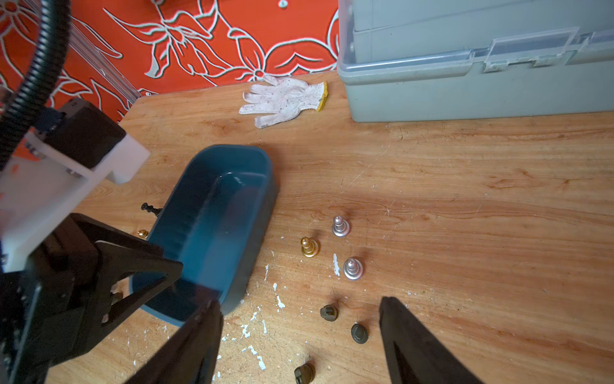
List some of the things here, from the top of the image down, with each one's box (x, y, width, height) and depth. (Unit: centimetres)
- gray plastic storage box: [338, 0, 276, 122]; 28.5 cm
- white glove: [239, 75, 89, 54]; 49.2 cm
- blue plastic bin: [130, 145, 149, 181]; 38.5 cm
- gold chess pawn: [301, 237, 18, 21]; 30.2 cm

